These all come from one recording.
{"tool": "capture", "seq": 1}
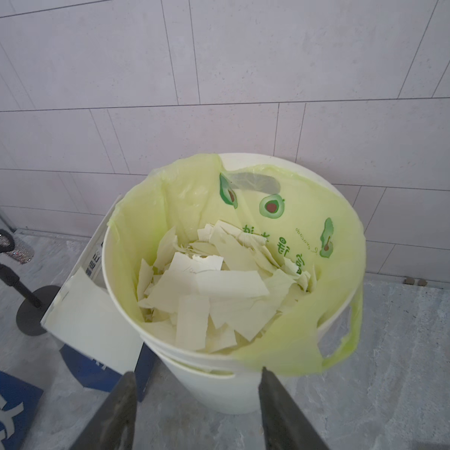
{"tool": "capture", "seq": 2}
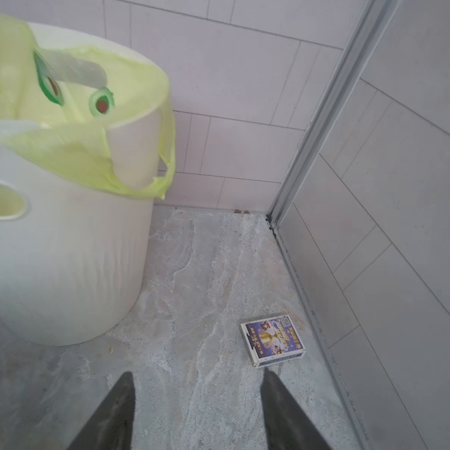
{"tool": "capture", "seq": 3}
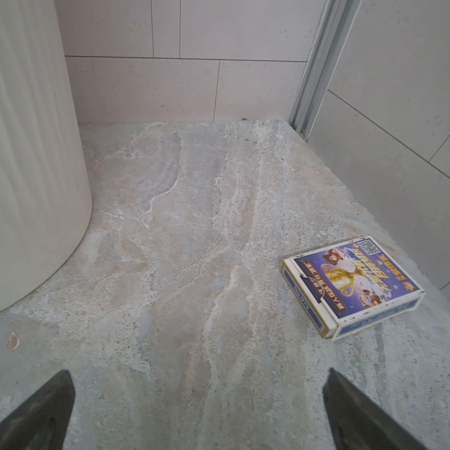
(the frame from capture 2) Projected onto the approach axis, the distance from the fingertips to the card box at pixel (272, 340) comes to 236 millimeters.
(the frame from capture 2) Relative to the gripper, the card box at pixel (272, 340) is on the right.
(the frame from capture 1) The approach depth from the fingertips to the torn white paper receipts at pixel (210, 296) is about 189 millimeters.
